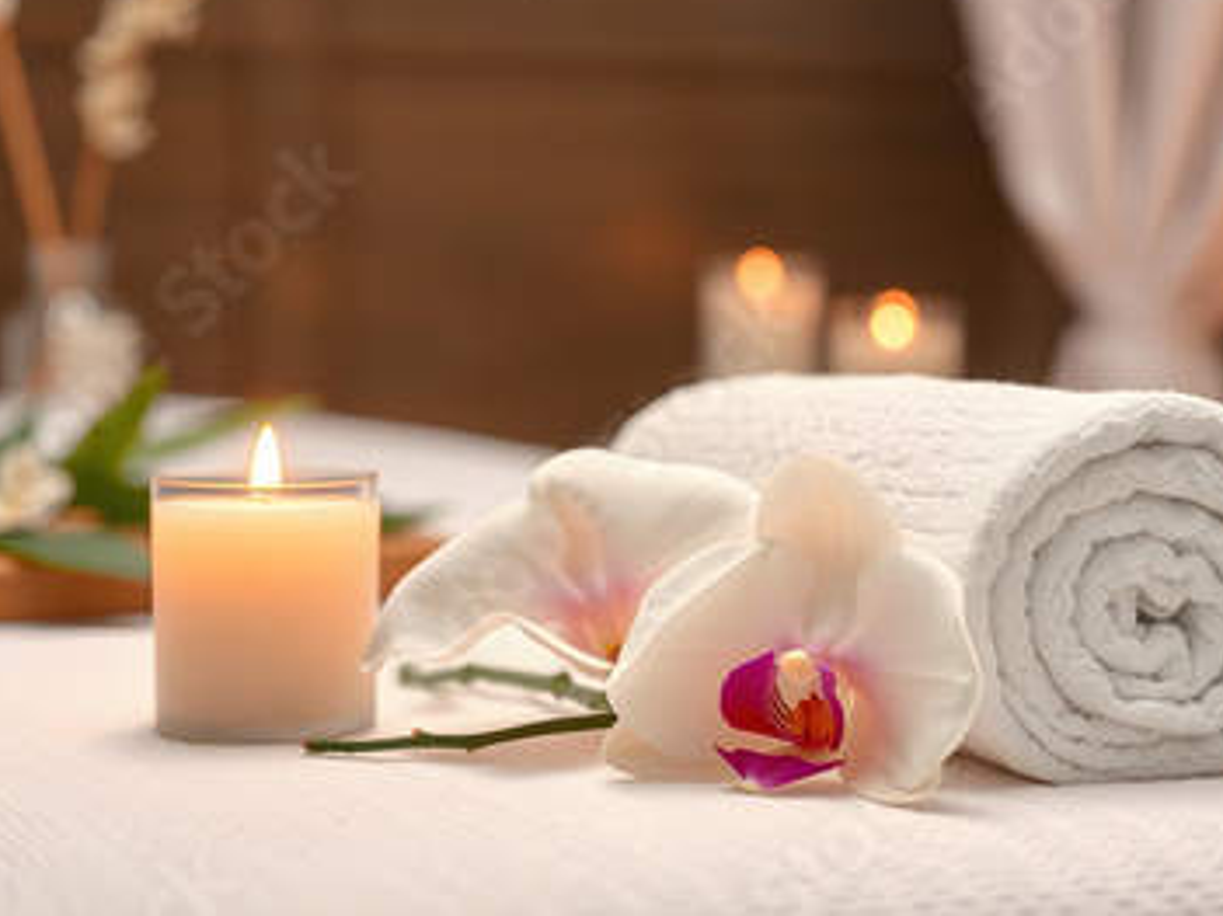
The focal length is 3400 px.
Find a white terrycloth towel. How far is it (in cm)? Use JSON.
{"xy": [1074, 552], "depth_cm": 91.7}
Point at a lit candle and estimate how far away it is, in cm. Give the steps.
Location: (263, 600)
Edges: (256, 740), (270, 426)
Apparent size = sqrt((270 - 256)**2 + (740 - 426)**2) = 314 px
True size ~ 8.9 cm
Distance = focal length * true size / apparent size = 3400 * 8.9 / 314 = 96.4 cm
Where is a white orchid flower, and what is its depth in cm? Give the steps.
Location: (562, 559)
Edges: (364, 660), (747, 485)
Apparent size = sqrt((747 - 364)**2 + (660 - 485)**2) = 421 px
True size ~ 12.0 cm
Distance = focal length * true size / apparent size = 3400 * 12.0 / 421 = 96.9 cm
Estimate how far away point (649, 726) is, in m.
0.908
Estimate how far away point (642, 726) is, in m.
0.908
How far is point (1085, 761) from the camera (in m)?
0.919
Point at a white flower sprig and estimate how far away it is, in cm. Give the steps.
Location: (705, 625)
Edges: (405, 583), (977, 660)
Apparent size = sqrt((977 - 405)**2 + (660 - 583)**2) = 577 px
True size ~ 15.4 cm
Distance = focal length * true size / apparent size = 3400 * 15.4 / 577 = 90.7 cm
